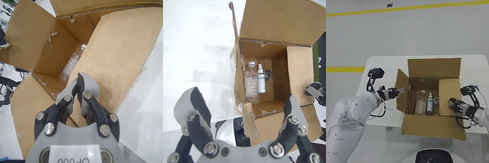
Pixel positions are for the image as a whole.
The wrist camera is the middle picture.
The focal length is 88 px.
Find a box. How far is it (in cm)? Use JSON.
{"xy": [280, 72], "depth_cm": 45.2}
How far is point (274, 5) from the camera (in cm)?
18.9
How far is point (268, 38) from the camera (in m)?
0.273
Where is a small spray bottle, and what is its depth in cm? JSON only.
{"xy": [261, 78], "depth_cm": 38.7}
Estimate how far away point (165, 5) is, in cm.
29.4
